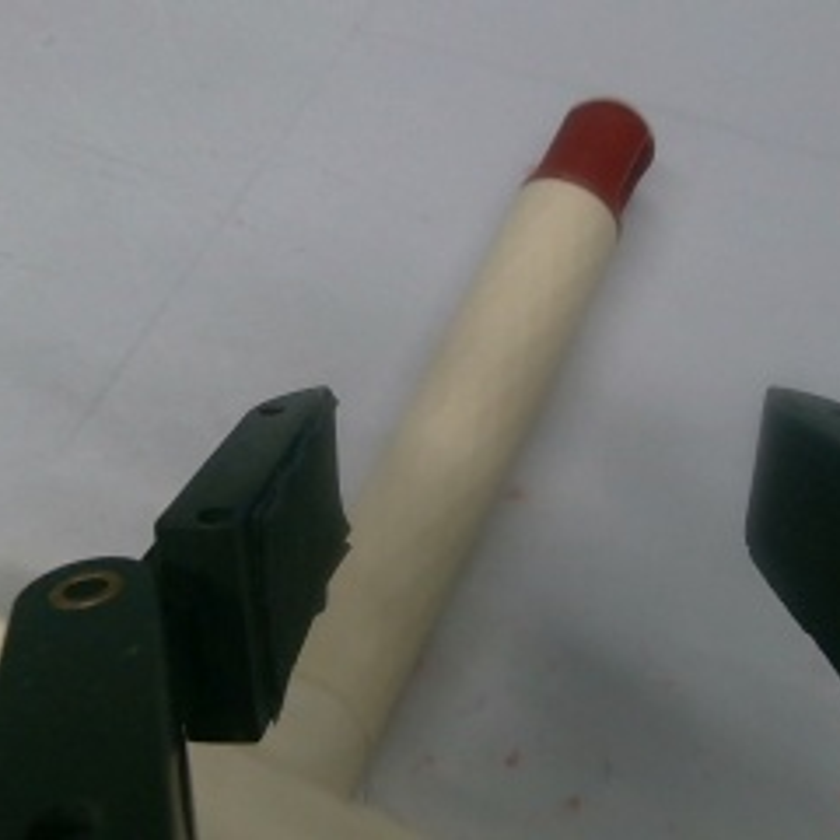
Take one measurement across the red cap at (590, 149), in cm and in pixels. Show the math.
Physical span ≈ 2.0 cm
Endpoints: (558, 130), (637, 176)
Span in pixels = √((637 − 558)² + (176 − 130)²) = 91 px
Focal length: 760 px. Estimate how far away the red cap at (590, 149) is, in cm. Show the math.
Depth = focal length × physical span ÷ span in pixels = 760 × 2.0 ÷ 91 = 16.7 cm
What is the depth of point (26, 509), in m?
0.142
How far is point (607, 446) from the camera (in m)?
0.152
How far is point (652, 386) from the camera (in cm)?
15.9
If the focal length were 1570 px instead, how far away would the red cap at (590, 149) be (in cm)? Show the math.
Depth = focal length × physical span ÷ span in pixels = 1570 × 2.0 ÷ 91 = 34.5 cm
